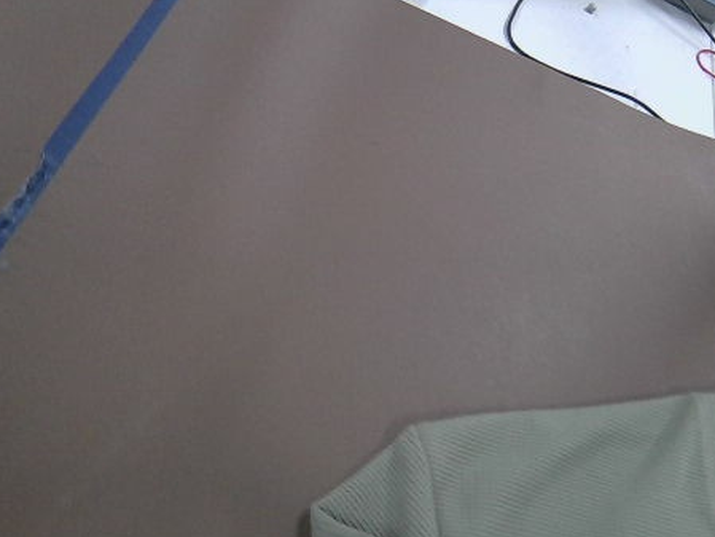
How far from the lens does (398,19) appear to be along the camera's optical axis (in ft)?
1.396

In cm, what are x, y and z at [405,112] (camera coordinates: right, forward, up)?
(2.5, 38.5, 8.0)

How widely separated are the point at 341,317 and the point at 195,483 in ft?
0.296

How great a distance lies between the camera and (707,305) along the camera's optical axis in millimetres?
374

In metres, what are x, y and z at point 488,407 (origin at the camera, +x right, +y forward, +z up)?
(0.054, 0.302, -0.057)

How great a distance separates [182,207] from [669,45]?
1.884 feet

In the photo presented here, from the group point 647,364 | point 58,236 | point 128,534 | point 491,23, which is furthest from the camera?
point 491,23

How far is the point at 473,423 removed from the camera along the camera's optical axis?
29.4cm

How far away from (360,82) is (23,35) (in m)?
0.157

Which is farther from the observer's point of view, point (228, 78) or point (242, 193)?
point (228, 78)

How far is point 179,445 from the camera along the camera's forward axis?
0.257 metres

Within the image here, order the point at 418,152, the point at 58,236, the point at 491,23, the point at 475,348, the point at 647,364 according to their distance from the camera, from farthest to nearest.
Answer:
the point at 491,23, the point at 418,152, the point at 647,364, the point at 475,348, the point at 58,236

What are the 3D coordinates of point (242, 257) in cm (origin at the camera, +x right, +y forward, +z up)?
(-4.7, 30.7, 0.4)

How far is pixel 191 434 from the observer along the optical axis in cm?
26.0

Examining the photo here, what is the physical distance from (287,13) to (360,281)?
0.542 feet

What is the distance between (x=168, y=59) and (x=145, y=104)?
0.104ft

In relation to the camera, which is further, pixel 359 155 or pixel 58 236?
pixel 359 155

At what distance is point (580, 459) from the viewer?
0.299m

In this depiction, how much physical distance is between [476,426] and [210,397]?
0.106 meters

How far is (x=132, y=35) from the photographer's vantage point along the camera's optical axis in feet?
1.171

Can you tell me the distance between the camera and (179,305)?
0.287m

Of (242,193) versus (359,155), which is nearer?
(242,193)

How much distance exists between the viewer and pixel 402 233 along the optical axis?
34.0cm
